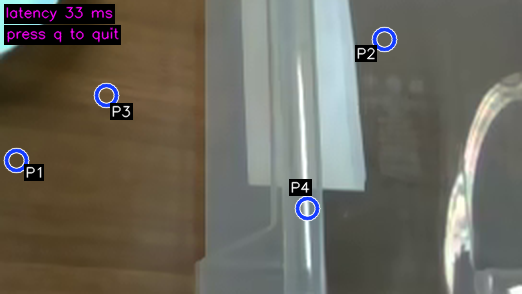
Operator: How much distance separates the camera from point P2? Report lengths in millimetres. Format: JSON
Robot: {"result_mm": 398}
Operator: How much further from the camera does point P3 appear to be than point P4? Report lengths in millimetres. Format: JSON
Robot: {"result_mm": 115}
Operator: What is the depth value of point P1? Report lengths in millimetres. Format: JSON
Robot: {"result_mm": 289}
